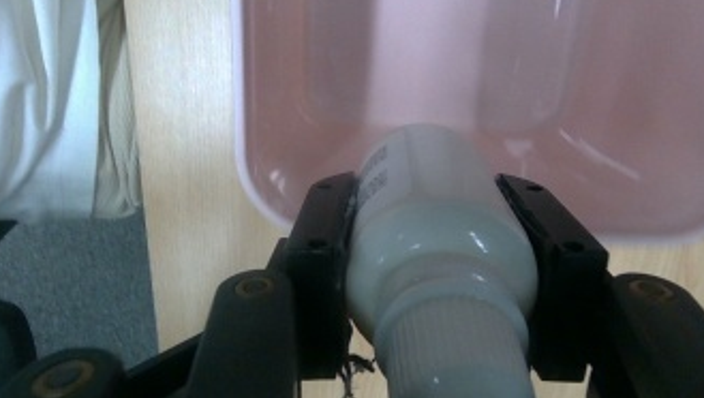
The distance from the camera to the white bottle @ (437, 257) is 7 cm.
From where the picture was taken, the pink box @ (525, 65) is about 24 cm away.
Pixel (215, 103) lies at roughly 25 cm from the camera.
